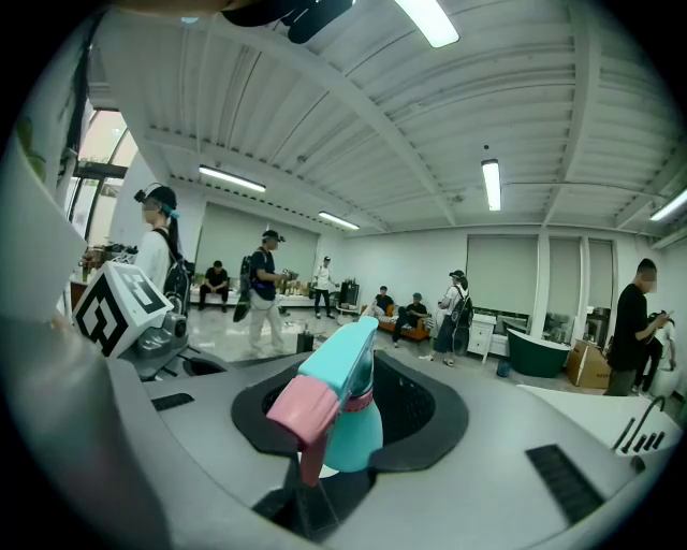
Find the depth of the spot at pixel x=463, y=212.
Approximately 2.91 m.
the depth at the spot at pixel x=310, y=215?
Around 4.58 m.
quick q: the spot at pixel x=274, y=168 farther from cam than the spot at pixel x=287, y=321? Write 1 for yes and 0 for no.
0
